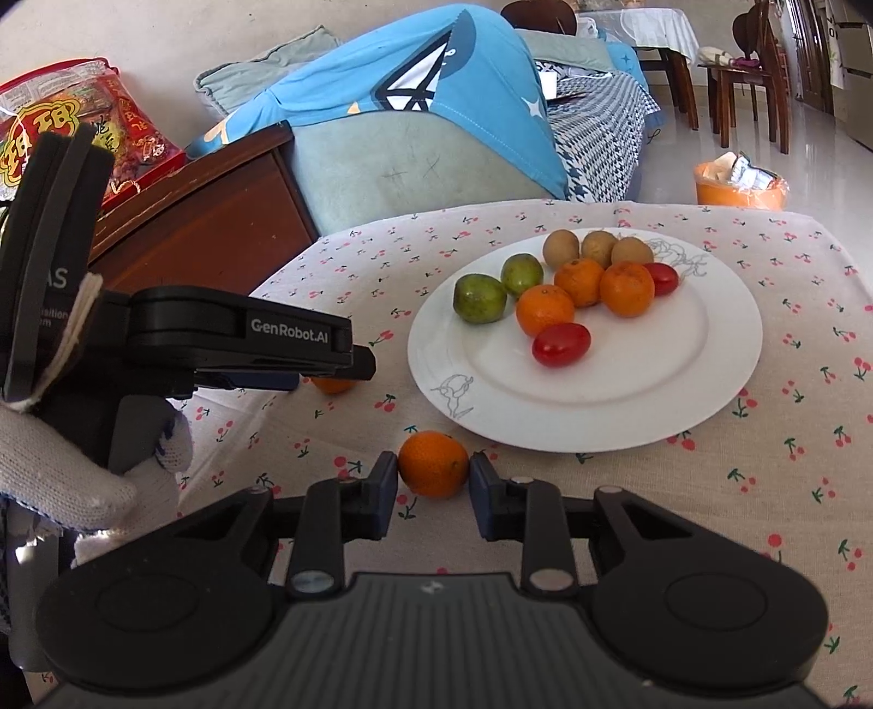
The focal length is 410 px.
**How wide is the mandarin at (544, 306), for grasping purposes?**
Around 3.1 centimeters.

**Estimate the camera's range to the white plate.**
Around 17.1 centimeters.

